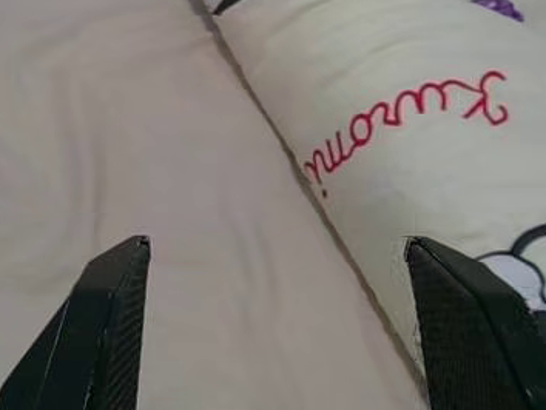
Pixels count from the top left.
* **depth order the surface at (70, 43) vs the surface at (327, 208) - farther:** surface at (70, 43)
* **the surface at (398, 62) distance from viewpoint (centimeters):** 39.1
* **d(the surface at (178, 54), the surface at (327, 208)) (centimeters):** 19.2
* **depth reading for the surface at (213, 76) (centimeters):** 49.5
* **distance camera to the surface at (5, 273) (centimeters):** 37.7
